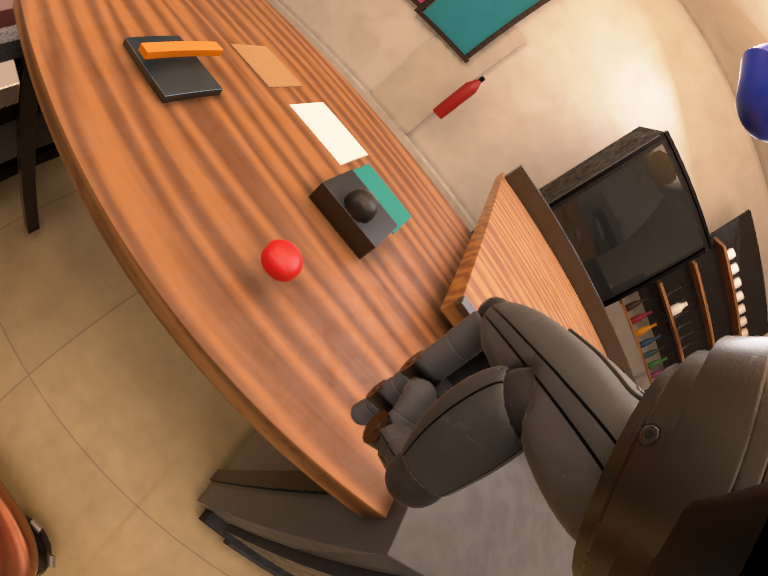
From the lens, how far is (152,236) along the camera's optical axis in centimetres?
30.0

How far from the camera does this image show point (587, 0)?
1766mm

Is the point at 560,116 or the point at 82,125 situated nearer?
the point at 82,125

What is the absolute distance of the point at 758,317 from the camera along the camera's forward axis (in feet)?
6.271

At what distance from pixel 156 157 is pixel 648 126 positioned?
3413mm

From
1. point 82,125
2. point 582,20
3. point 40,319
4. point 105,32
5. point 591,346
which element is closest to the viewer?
point 591,346

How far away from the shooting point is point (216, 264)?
0.348 metres

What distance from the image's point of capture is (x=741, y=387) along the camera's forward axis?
0.026 m

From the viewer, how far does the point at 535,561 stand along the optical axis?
17.86 inches

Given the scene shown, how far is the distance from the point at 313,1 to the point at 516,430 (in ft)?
13.222

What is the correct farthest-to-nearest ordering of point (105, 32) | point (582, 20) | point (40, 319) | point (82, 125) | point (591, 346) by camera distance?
point (582, 20) → point (40, 319) → point (105, 32) → point (82, 125) → point (591, 346)

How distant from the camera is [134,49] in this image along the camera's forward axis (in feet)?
1.105

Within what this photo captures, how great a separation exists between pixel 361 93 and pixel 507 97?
1381 millimetres

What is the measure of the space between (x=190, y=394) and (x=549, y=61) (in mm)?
3344

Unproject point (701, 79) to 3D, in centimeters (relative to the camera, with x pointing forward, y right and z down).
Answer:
(162.6, 281.8, -185.1)

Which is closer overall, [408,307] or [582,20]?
[408,307]

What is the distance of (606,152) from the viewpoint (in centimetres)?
204.9

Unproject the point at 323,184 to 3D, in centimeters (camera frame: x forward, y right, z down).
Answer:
(49.0, -9.1, -15.6)

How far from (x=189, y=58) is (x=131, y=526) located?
115.9 cm

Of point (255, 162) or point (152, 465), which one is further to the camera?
point (152, 465)

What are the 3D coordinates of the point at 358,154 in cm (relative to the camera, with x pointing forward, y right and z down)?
(69.0, -5.5, -28.7)

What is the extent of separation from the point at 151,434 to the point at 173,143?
0.880m

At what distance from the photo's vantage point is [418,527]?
33.6 centimetres
